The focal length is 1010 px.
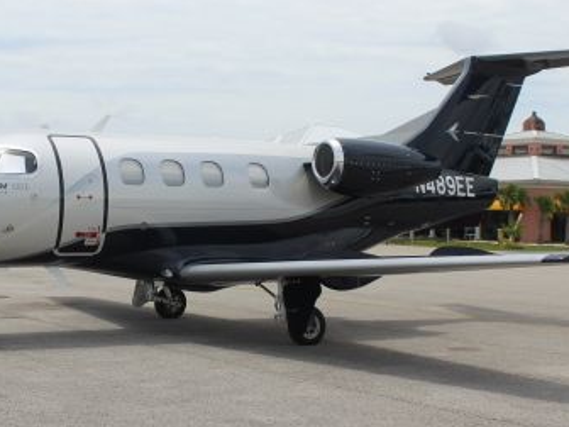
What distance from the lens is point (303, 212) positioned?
16.0 metres

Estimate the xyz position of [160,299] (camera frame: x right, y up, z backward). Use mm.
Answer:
(-2088, -1436, -16817)

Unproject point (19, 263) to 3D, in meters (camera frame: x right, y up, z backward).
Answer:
(-3.68, -0.69, -13.77)

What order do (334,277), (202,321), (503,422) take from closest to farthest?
1. (503,422)
2. (334,277)
3. (202,321)

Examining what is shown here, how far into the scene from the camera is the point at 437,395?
1035 cm

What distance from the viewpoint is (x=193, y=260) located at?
567 inches

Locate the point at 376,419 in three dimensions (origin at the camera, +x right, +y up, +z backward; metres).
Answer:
(0.82, -1.83, -9.05)

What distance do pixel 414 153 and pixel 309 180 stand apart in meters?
1.76

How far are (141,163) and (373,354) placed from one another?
4354 millimetres

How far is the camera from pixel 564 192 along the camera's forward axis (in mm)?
73923

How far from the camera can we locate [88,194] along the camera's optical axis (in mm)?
13945

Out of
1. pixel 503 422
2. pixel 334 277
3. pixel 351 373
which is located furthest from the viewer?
pixel 334 277

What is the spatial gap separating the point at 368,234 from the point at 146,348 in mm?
4926

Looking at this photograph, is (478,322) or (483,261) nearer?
(483,261)

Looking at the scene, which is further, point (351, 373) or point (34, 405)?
point (351, 373)

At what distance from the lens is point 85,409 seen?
9.07 m

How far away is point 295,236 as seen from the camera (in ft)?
52.3

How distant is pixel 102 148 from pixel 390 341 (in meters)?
5.05

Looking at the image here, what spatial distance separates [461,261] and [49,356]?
16.9ft

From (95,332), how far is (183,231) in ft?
6.66

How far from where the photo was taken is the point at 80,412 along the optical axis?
8.91 metres

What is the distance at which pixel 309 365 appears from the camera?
12270 mm

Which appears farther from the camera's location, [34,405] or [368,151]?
[368,151]
